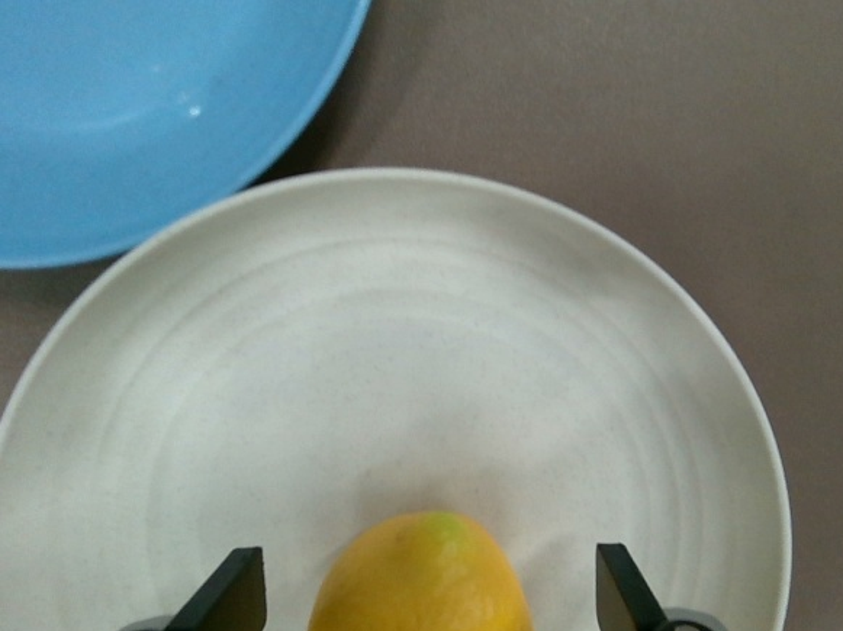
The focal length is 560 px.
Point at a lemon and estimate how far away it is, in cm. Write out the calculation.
Position in the image: (421, 612)
Edges: (315, 604), (527, 604)
Span in the image = 527 - 315 = 212 px
Real span ≈ 5.5 cm
Distance from the camera = focal length · real span / span in the image = 560 · 5.5 / 212 = 14.5 cm
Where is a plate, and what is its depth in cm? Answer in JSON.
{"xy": [340, 351], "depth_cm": 16.9}
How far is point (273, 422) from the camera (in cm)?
17.2
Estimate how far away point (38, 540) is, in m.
0.159
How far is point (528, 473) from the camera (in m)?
0.175
